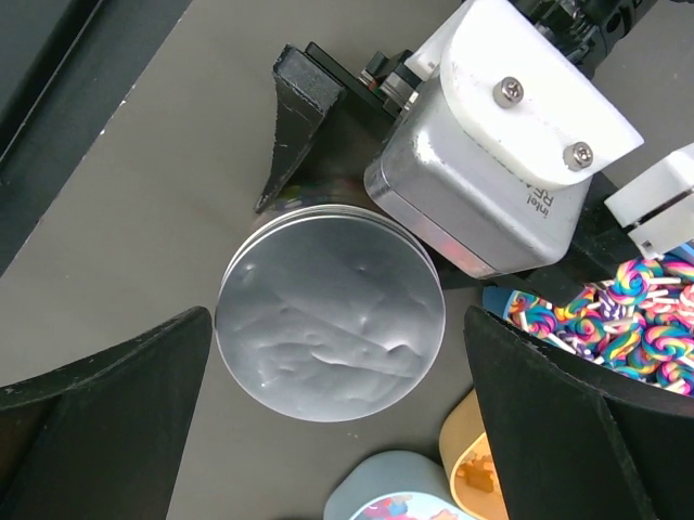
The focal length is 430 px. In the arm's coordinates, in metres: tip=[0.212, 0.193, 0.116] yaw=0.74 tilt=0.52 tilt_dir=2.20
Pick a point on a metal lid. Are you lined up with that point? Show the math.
Metal lid: at (331, 313)
Spot straight below the gripper: (335, 314)
Error right in the image ≈ -0.002 m
Error up in the image ≈ 0.001 m
Image right, in the arm's axes = (cos(yaw), sin(yaw)) = (cos(0.74), sin(0.74)) = (0.738, 0.674)
Image up, in the arm's axes = (-sin(yaw), cos(yaw)) = (-0.674, 0.738)
Move = error right × image right + error up × image up = -0.002 × (0.738, 0.674) + 0.001 × (-0.674, 0.738) = (-0.002, -0.001) m
Goal = tip + move = (0.212, 0.193) + (-0.002, -0.001) = (0.210, 0.192) m
Length of the move = √((-0.002)² + (-0.001)²) = 0.002 m
Lined up (within 0.02 m)? 0.002 < 0.02, so yes
